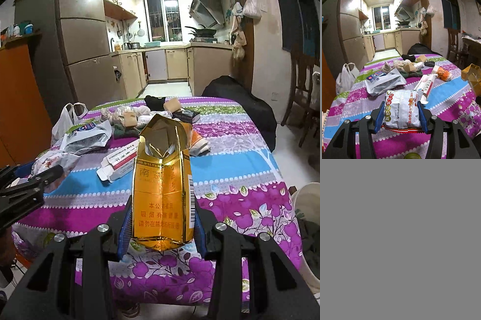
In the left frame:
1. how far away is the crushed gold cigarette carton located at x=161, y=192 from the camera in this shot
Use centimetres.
11.2 cm
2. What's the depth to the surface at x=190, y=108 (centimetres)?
44.3 cm
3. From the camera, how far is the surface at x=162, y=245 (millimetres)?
95 mm
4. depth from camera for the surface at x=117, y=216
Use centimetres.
8.9 cm
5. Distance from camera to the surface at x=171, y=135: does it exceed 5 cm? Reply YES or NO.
YES
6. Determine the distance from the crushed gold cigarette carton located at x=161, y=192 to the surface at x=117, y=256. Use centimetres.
6.0 cm
